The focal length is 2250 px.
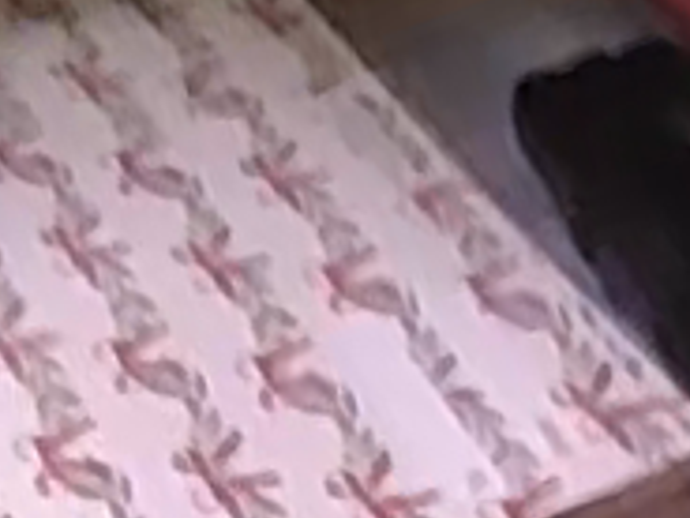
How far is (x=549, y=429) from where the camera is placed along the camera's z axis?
1.559 ft

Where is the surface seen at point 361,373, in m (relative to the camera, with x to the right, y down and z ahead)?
(0.004, 0.025, 0.494)

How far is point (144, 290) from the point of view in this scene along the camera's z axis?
1.703 feet

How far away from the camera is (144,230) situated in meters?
0.54

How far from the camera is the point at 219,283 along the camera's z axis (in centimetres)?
51.9

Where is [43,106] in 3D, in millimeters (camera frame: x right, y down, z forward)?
(-78, -39, 580)

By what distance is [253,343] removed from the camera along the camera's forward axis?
50.4cm

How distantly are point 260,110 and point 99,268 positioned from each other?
0.07 m

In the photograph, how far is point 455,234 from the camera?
0.53m

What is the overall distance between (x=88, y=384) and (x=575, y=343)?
10.7 centimetres

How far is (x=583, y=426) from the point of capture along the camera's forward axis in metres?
0.47

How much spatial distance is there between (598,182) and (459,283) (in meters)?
0.07

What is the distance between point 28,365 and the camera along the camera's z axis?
504mm

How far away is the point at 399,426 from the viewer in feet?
1.58

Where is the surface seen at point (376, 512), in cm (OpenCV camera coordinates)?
(0.7, 5.2, 46.3)
